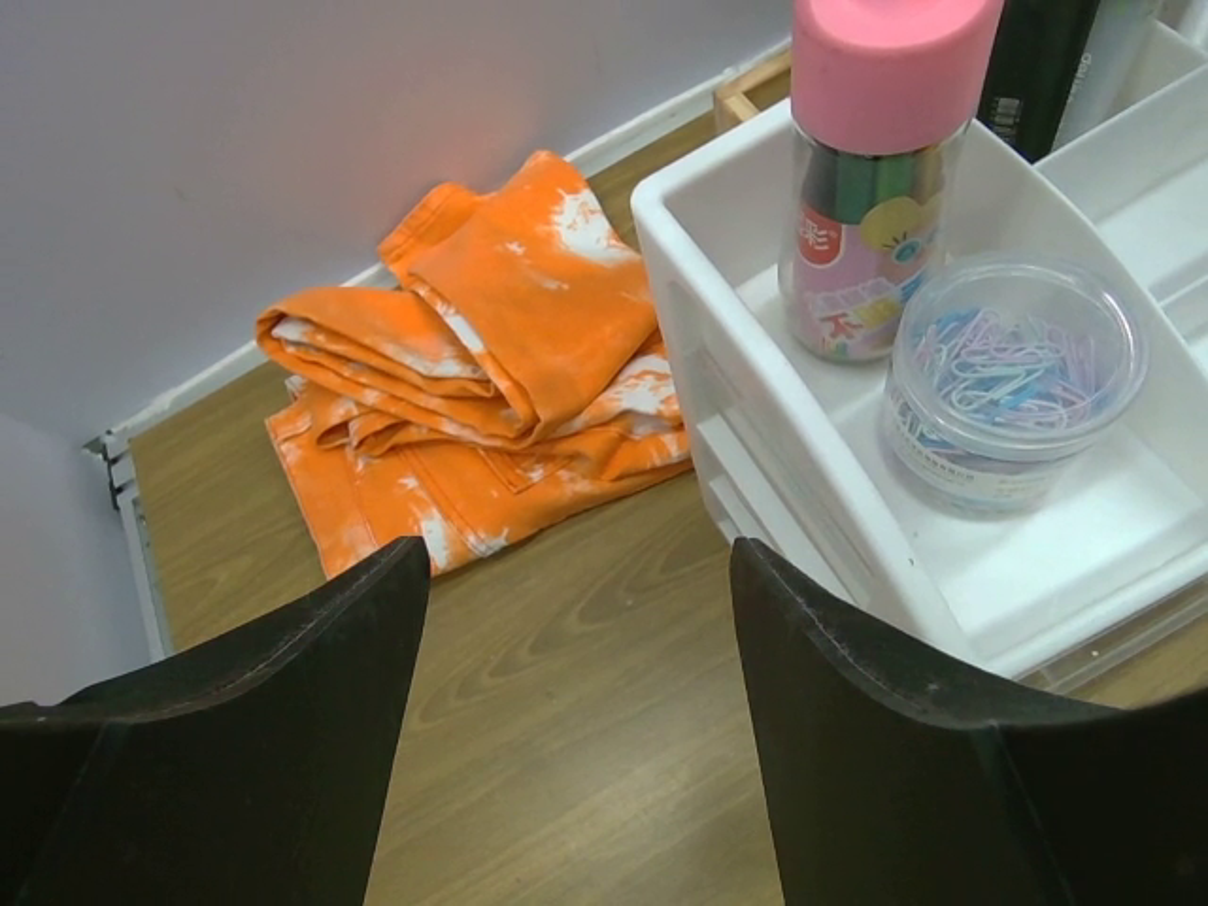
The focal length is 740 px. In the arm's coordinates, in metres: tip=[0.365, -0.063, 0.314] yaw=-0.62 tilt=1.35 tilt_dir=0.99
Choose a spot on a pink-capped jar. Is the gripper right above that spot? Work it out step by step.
Pink-capped jar: pixel (878, 170)
Where the gripper would land: (710, 732)
Offset right in the image ≈ 0.073 m
Offset up in the image ≈ 0.089 m
Image right, in the arm's axes = (cos(yaw), sin(yaw)) = (cos(-0.62), sin(-0.62)) = (0.814, -0.581)
Image up, in the arm's axes = (-sin(yaw), cos(yaw)) = (0.581, 0.814)
Move = offset right * image right + offset up * image up = 0.073 * (0.814, -0.581) + 0.089 * (0.581, 0.814) = (0.111, 0.030) m
Goal = tip + move = (0.365, -0.063) + (0.111, 0.030) = (0.476, -0.033) m
Length of the move = sqrt(0.111^2 + 0.030^2) = 0.115 m
Lined up (within 0.02 m)? 0.115 >= 0.02, so no
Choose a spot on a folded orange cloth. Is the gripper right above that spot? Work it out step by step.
Folded orange cloth: pixel (472, 376)
Where the gripper would land: (710, 732)
Offset right in the image ≈ -0.125 m
Offset up in the image ≈ 0.202 m
Image right, in the arm's axes = (cos(yaw), sin(yaw)) = (cos(-0.62), sin(-0.62)) = (0.814, -0.581)
Image up, in the arm's axes = (-sin(yaw), cos(yaw)) = (0.581, 0.814)
Move = offset right * image right + offset up * image up = -0.125 * (0.814, -0.581) + 0.202 * (0.581, 0.814) = (0.016, 0.237) m
Goal = tip + move = (0.365, -0.063) + (0.016, 0.237) = (0.381, 0.174) m
Length of the move = sqrt(0.016^2 + 0.237^2) = 0.238 m
Lined up (within 0.02 m)? 0.238 >= 0.02, so no
